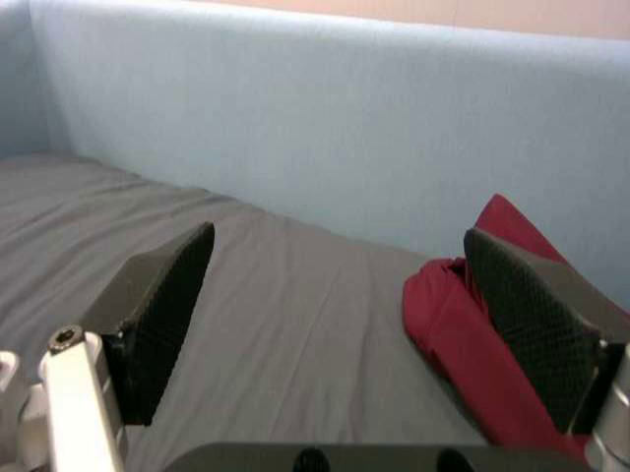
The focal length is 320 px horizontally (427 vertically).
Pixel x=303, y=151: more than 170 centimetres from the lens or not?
no
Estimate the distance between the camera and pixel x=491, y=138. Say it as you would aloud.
sixty-five centimetres
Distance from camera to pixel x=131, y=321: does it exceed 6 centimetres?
yes
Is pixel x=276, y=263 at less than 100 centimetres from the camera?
yes
